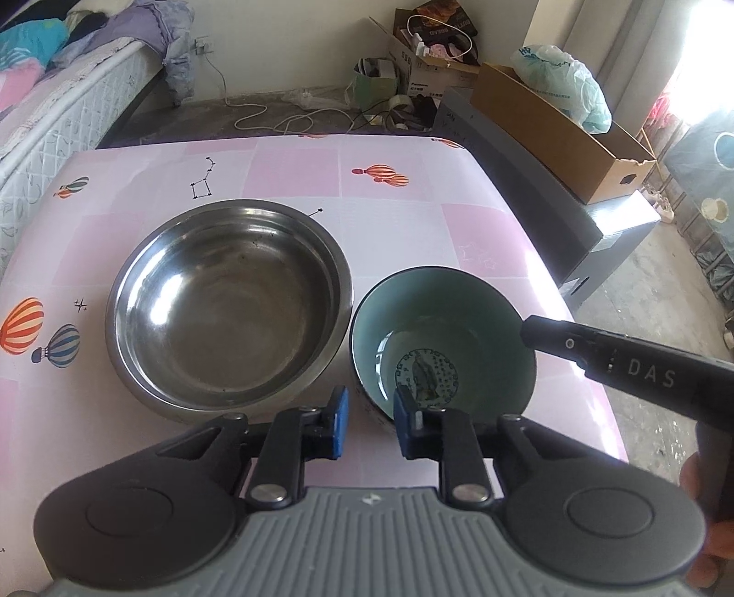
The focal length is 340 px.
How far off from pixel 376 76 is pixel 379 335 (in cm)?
139.7

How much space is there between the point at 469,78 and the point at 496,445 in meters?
1.412

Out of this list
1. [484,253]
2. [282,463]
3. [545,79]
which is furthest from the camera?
[545,79]

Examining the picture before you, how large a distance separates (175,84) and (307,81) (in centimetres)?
62.6

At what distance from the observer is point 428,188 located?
13.81 inches

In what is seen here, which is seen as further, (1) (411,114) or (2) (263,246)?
(1) (411,114)

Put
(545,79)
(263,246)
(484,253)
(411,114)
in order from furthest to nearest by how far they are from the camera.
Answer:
(411,114) → (545,79) → (484,253) → (263,246)

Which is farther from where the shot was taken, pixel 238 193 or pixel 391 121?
pixel 391 121

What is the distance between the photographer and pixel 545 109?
0.512 m

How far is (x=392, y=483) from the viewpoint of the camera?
197 millimetres

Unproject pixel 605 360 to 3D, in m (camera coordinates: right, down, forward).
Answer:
(0.104, 0.021, 0.124)

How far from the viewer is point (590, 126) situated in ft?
1.876

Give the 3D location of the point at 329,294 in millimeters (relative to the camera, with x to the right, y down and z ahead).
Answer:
(-27, -13, 223)

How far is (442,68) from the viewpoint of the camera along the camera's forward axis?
103.7 cm

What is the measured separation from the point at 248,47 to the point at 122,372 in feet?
5.309

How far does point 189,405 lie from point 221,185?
24.4cm

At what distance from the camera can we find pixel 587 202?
0.526 meters

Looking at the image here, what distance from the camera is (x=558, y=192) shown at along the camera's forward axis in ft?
1.848

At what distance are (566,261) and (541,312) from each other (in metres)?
0.408

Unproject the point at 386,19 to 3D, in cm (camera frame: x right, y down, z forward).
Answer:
(7.7, -133.3, 112.1)

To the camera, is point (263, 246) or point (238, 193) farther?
point (238, 193)

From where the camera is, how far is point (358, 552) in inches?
1.80

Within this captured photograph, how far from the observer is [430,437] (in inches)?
3.78
